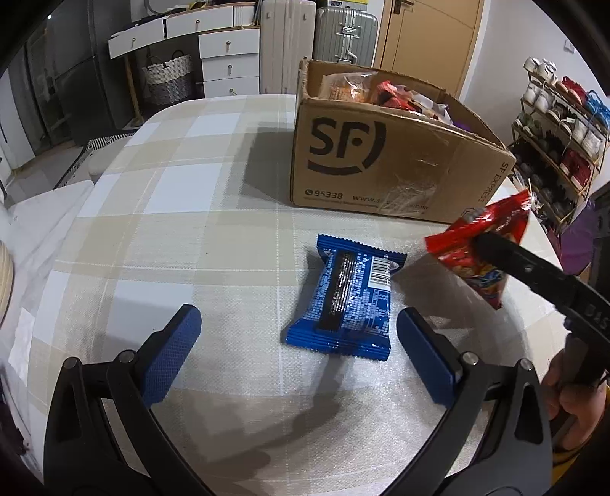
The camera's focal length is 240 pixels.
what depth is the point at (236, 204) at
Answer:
248 mm
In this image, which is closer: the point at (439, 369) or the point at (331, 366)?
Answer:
the point at (439, 369)
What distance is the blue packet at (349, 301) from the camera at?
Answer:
164 mm
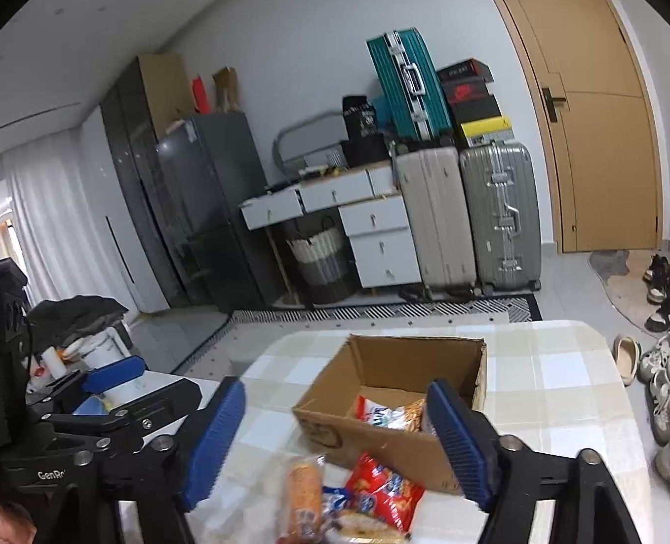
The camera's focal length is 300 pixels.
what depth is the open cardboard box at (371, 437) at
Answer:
279 mm
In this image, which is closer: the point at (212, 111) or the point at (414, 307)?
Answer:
the point at (414, 307)
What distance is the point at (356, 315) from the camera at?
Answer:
2064 mm
